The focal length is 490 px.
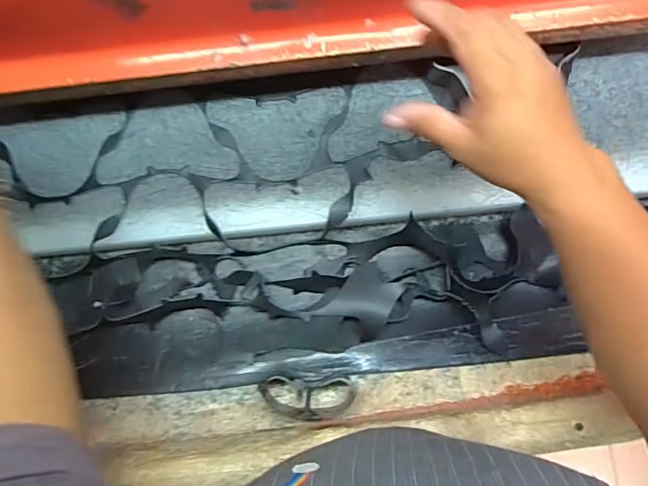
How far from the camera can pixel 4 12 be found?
359 mm

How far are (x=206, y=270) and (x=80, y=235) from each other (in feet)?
0.399

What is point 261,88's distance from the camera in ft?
1.612

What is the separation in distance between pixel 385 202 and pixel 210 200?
6.67 inches

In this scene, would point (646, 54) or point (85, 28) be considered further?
point (646, 54)

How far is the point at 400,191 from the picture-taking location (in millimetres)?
479

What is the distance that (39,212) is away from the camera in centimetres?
47.7

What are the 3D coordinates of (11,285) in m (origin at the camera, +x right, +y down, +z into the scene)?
(-0.214, 0.029, 0.338)

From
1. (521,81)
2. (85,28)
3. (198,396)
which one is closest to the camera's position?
(521,81)

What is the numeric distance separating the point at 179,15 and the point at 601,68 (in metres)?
0.410

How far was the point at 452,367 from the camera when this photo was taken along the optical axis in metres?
0.468

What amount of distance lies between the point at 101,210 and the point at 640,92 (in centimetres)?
54.3

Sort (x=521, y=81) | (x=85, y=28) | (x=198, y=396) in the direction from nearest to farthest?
(x=521, y=81) < (x=85, y=28) < (x=198, y=396)

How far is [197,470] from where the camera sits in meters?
0.425

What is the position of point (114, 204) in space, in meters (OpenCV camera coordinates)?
(-0.200, -0.037, 0.472)

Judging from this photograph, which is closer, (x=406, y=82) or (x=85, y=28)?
(x=85, y=28)

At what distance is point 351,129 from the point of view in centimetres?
48.6

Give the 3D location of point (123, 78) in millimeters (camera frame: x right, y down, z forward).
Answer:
(-177, -146, 437)

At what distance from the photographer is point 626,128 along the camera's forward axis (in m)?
0.486

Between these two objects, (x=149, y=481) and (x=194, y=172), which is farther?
(x=194, y=172)

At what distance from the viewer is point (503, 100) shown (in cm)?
29.5

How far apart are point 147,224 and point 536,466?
0.374 metres

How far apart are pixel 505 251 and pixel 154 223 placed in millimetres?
351
